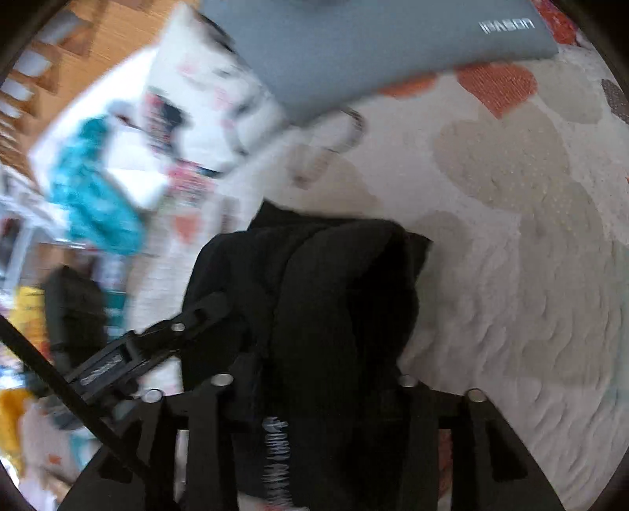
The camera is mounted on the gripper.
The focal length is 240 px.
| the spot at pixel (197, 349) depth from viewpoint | 14.8 cm. |
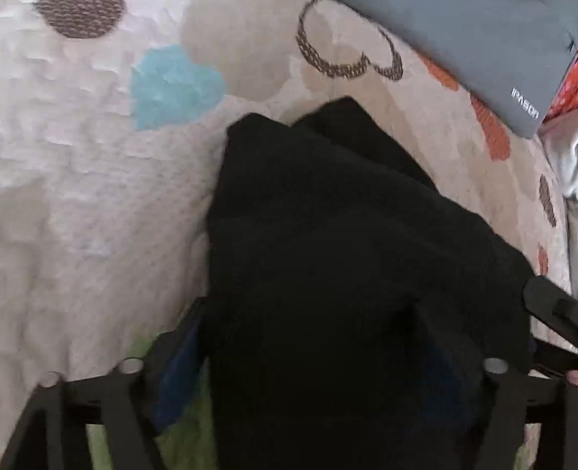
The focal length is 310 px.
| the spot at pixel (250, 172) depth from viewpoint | 12.1 cm. |
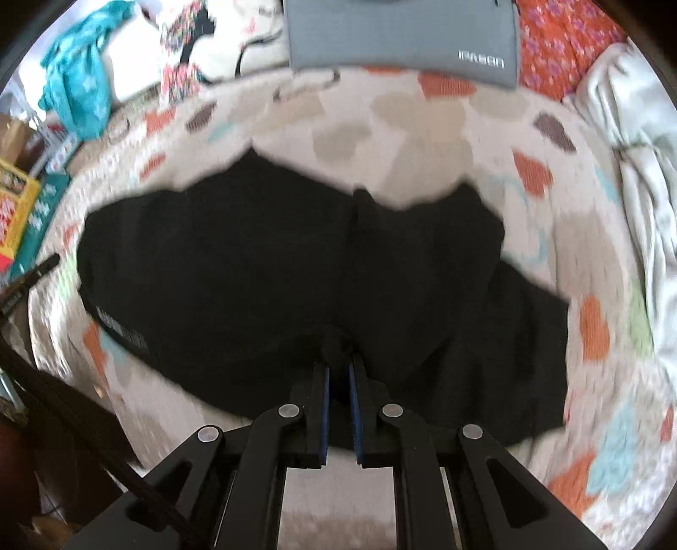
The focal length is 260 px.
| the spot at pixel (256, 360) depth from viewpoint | 15.2 cm. |
